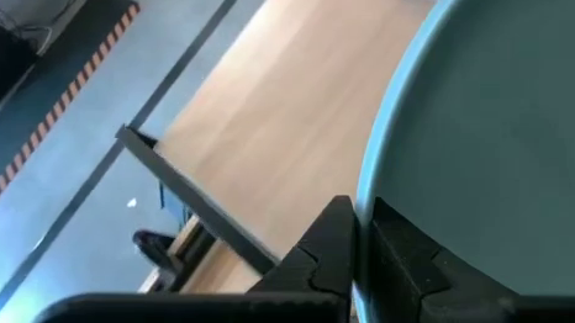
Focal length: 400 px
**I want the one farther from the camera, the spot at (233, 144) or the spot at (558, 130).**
The spot at (233, 144).

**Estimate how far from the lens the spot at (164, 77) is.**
Approximately 193.9 cm.

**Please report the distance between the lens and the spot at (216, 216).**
Approximately 22.7 cm.

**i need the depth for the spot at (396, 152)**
Approximately 10.6 cm.

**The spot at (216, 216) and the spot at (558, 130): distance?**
Approximately 17.1 cm.

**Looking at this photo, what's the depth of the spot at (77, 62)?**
Approximately 229.7 cm.

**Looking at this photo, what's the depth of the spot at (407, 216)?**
Approximately 11.0 cm.

